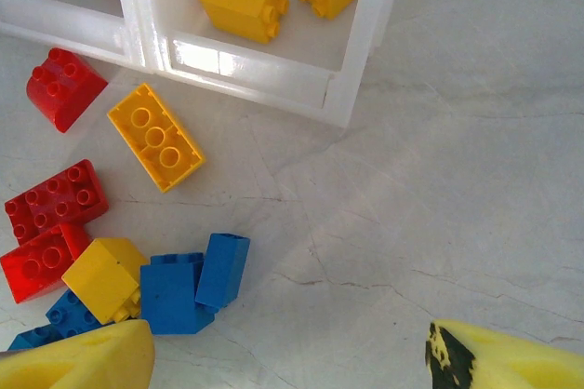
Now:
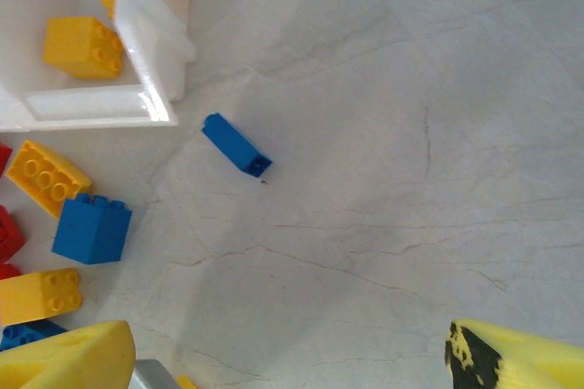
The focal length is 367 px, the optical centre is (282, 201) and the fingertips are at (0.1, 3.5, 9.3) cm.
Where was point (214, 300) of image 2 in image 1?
[319, 329]
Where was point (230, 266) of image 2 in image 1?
[347, 298]
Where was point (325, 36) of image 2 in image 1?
[528, 80]
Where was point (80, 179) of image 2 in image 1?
[197, 150]
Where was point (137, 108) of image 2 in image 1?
[310, 93]
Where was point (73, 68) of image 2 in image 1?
[229, 18]
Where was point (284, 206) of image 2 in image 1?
[429, 251]
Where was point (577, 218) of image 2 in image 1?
out of view
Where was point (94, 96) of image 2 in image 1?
[265, 65]
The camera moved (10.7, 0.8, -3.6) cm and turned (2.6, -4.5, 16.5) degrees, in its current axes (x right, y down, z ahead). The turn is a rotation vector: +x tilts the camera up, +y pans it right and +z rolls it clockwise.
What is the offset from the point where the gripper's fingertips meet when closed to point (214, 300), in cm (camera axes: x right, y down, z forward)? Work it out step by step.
Match in image 1: (319, 329)
Lens distortion: small
Without the rotation = (319, 329) rotated by (-2.6, 4.5, -16.5) degrees = (387, 329)
Disparity in x = 387 − 214 = 173 px
Pixels from centre = 387 − 282 = 105 px
Depth = (focal length × move right − pixels from centre × move ahead) / disparity = (367 × 10.7 − 105 × (-3.6)) / 173 = (3926.9 − (-378)) / 173 = 4304.9 / 173 = 24.9 cm
Right of the camera = (x − centre x) × depth / focal length = (214 − 282) × 24.9 / 367 = -4.6 cm
Down from the camera = (y − centre y) × depth / focal length = (300 − 201) × 24.9 / 367 = 6.7 cm
From the fingertips = (right, down, depth) − fingertips = (-4.6, 6.7, 24.9) − (0.1, 3.5, 9.3) = (-4.7, 3.2, 15.6) cm
If I closed now, would that point be between the fingertips? no
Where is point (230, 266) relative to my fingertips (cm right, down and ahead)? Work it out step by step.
Match in image 1: (347, 298)
Lens distortion: small
Without the rotation = (347, 298) rotated by (-2.6, 4.5, -16.5) degrees = (406, 290)
Disparity in x = 406 − 230 = 176 px
Pixels from centre = 406 − 282 = 124 px
Depth = (focal length × move right − pixels from centre × move ahead) / disparity = (367 × 10.7 − 124 × (-3.6)) / 176 = (3926.9 − (-446.4)) / 176 = 4373.3 / 176 = 24.8 cm
Right of the camera = (x − centre x) × depth / focal length = (230 − 282) × 24.8 / 367 = -3.5 cm
Down from the camera = (y − centre y) × depth / focal length = (266 − 201) × 24.8 / 367 = 4.4 cm
From the fingertips = (right, down, depth) − fingertips = (-3.5, 4.4, 24.8) − (0.1, 3.5, 9.3) = (-3.6, 0.9, 15.5) cm
If I closed now, would that point be between the fingertips? no
